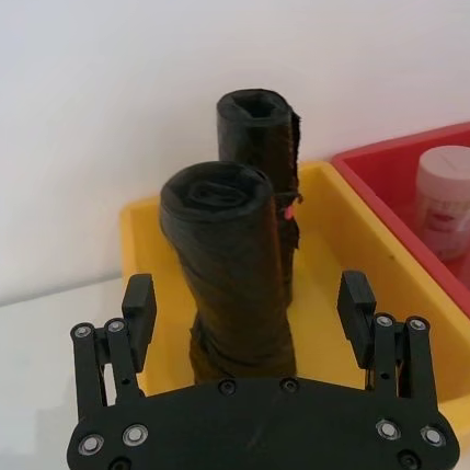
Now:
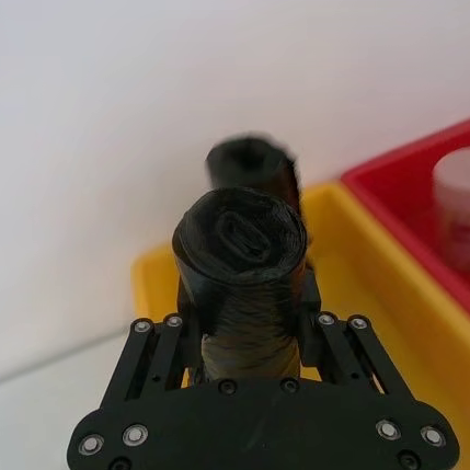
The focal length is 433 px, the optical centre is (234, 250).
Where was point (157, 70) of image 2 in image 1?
[178, 20]
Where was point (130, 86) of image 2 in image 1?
[151, 30]
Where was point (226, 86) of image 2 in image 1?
[240, 48]
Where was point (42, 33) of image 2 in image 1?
out of view
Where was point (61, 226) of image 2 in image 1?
[62, 158]
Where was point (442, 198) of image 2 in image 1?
[423, 185]
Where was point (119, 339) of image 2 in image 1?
[97, 288]
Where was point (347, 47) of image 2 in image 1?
[355, 34]
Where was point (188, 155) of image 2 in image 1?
[195, 109]
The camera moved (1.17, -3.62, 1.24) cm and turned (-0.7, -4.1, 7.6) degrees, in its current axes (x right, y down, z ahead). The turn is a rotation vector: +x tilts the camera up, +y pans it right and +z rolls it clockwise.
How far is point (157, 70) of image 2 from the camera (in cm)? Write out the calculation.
Same point in image 1: (178, 20)
Lens distortion: small
Corrected for the turn = (178, 20) rotated by (0.7, 4.1, -7.6) degrees = (179, 23)
Disparity in y = 23 − 70 = -47 px
Pixels from centre = 23 − 250 = -227 px
Depth = (focal length × move down − pixels from centre × move ahead) ÷ disparity = (433 × (-3.62) − (-227) × 1.24) ÷ (-47) = (-1567.46 − (-281.48)) ÷ (-47) = -1285.98 ÷ (-47) = 27.4 cm
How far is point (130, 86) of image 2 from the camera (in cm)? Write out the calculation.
Same point in image 1: (151, 30)
Lens distortion: small
Corrected for the turn = (151, 30) rotated by (0.7, 4.1, -7.6) degrees = (154, 37)
Disparity in y = 37 − 86 = -49 px
Pixels from centre = 37 − 250 = -213 px
Depth = (focal length × move down − pixels from centre × move ahead) ÷ disparity = (433 × (-3.62) − (-213) × 1.24) ÷ (-49) = (-1567.46 − (-264.12)) ÷ (-49) = -1303.34 ÷ (-49) = 26.6 cm
